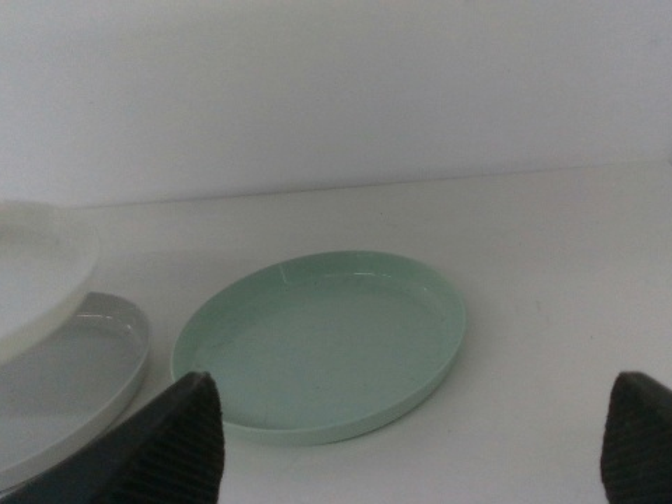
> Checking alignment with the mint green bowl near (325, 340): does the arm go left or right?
left
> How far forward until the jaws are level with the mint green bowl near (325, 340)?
26.3 centimeters
